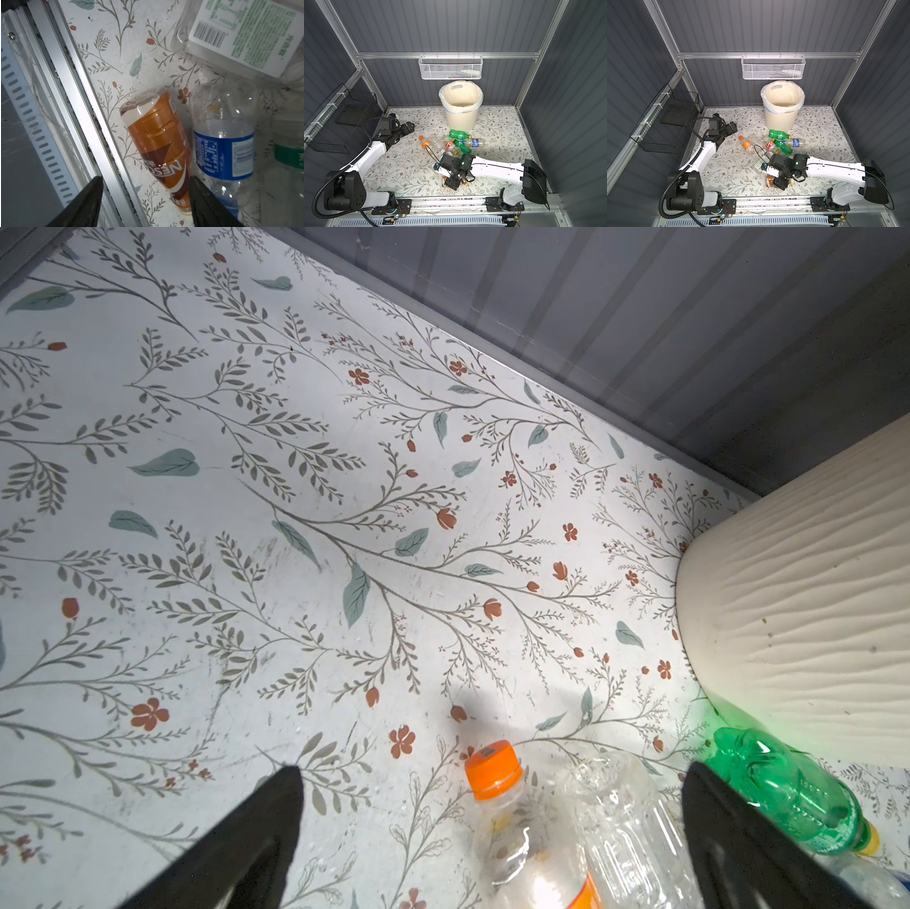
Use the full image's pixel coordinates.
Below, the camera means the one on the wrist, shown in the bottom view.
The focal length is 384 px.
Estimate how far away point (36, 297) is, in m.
0.228
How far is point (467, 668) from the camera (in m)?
0.267
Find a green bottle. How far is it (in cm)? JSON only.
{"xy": [784, 788], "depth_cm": 27.7}
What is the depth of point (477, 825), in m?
0.239
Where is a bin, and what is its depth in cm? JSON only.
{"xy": [861, 611], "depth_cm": 23.7}
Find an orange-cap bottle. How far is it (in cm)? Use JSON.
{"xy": [493, 770], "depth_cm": 21.0}
